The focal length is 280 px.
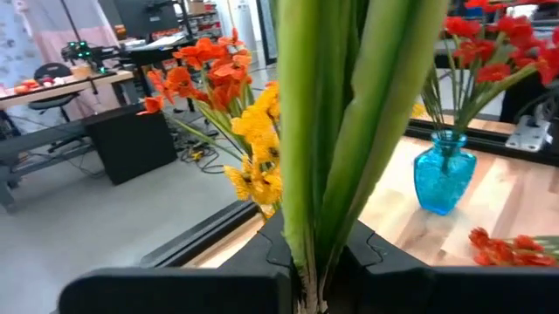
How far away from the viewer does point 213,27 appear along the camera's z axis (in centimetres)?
499.1

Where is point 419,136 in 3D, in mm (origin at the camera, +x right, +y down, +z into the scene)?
(335, -56, 686)

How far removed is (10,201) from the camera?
2294 millimetres

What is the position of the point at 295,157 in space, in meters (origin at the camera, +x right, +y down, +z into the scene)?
(0.003, 0.000, 0.062)

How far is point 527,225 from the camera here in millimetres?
408

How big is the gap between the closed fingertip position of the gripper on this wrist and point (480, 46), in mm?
339

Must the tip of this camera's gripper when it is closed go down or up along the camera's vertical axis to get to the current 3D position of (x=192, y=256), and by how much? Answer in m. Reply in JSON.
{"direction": "down", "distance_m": 0.131}

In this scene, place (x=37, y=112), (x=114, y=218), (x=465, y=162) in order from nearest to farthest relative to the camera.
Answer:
(x=465, y=162) → (x=114, y=218) → (x=37, y=112)

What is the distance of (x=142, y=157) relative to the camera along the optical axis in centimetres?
251.7

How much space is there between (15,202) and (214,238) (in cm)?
289.9

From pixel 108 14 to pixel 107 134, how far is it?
1624 millimetres

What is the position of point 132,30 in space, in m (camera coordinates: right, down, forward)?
(-1.486, -1.286, 2.779)

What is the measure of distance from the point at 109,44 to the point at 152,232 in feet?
7.98

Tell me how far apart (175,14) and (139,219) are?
223.4 centimetres

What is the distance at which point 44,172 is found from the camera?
112.46 inches

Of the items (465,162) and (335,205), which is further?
(465,162)

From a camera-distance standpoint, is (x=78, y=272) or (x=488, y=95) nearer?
(x=488, y=95)

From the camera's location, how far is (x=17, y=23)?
111.41 inches

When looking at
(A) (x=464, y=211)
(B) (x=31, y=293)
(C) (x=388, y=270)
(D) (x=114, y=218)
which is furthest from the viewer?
(D) (x=114, y=218)

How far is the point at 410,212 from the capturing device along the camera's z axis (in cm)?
46.4

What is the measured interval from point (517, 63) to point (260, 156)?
0.31 meters

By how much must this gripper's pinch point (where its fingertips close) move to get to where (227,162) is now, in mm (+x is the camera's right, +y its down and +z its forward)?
(-504, 10, 2459)

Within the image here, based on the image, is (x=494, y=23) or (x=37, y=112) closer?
(x=494, y=23)

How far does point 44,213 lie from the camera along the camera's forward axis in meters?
2.19

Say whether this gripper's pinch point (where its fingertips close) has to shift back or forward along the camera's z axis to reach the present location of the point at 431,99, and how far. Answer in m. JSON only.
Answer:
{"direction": "forward", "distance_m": 0.270}

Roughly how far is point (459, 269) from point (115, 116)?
2.65 metres

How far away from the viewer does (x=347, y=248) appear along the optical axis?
6.8cm
